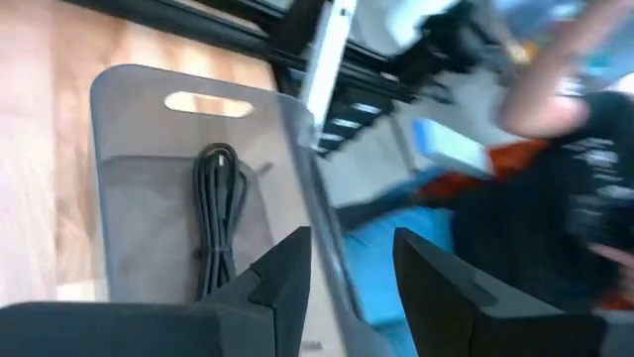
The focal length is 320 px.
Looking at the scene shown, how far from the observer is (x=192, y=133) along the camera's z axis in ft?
0.751

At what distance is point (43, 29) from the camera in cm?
21.7

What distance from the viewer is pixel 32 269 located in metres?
0.168

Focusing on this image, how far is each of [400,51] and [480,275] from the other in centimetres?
48.1

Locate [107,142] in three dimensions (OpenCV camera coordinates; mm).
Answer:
(-137, -25, 206)

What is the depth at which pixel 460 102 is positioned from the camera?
2.406 m

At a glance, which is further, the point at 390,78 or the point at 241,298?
the point at 390,78

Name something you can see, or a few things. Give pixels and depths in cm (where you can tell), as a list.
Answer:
- black USB-C cable (218, 203)
- grey translucent bin (134, 119): 20.2 cm

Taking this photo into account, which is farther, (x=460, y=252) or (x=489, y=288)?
(x=460, y=252)

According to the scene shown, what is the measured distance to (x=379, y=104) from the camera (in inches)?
19.71

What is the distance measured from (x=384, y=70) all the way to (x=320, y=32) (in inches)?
8.56

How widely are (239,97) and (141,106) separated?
0.059m

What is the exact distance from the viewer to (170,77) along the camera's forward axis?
0.184 metres

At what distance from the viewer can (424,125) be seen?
1.579ft

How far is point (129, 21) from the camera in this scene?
0.859ft

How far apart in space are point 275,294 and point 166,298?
17.5cm

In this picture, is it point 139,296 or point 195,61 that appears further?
point 195,61

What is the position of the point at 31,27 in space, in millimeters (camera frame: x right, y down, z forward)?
(-193, -103, 212)
